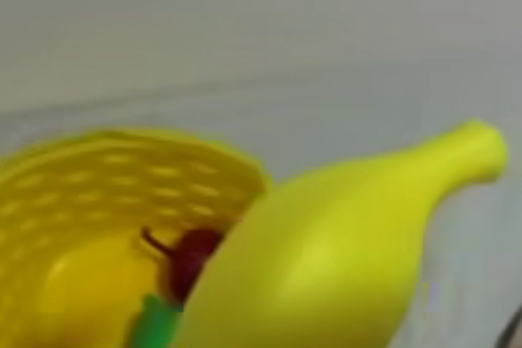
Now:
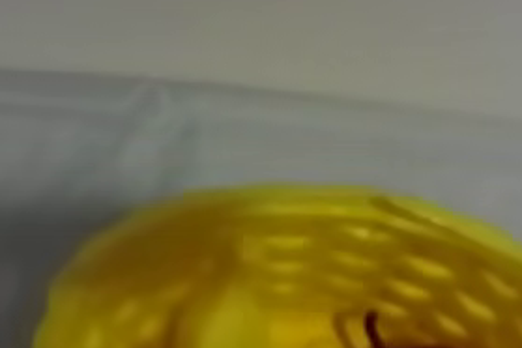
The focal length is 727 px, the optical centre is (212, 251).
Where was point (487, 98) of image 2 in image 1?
[256, 61]
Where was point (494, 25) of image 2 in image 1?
[235, 11]
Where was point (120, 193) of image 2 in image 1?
hidden
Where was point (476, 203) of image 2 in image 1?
[264, 134]
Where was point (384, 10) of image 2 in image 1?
[160, 21]
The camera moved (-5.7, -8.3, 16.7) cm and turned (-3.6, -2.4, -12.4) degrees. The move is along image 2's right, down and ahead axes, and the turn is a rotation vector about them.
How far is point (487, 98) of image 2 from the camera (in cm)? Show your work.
Match in image 1: (256, 61)
Lens distortion: too large to triangulate
Depth ≈ 36.2 cm
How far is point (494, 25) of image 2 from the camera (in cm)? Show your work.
Match in image 1: (235, 11)
Lens distortion: too large to triangulate
Depth ≈ 31.0 cm
